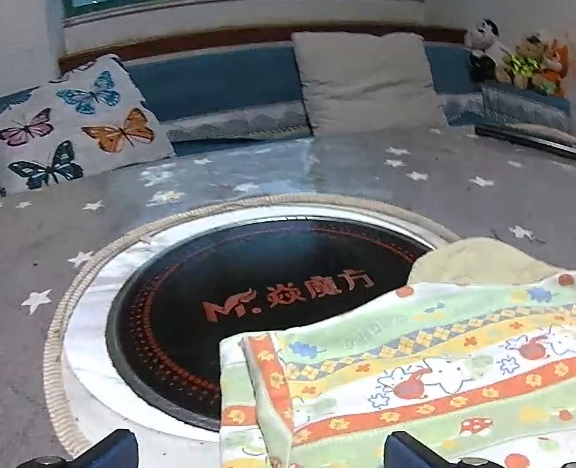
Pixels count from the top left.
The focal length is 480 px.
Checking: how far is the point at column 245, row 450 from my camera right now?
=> roughly 7.1 in
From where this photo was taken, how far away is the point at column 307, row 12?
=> roughly 97.1 in
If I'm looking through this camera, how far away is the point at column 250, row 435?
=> roughly 7.4 in
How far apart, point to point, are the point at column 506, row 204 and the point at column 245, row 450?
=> roughly 13.8 in
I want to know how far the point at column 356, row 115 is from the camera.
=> roughly 71.6 in
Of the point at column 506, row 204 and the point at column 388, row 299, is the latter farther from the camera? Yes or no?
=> no
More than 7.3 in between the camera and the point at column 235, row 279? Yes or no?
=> yes
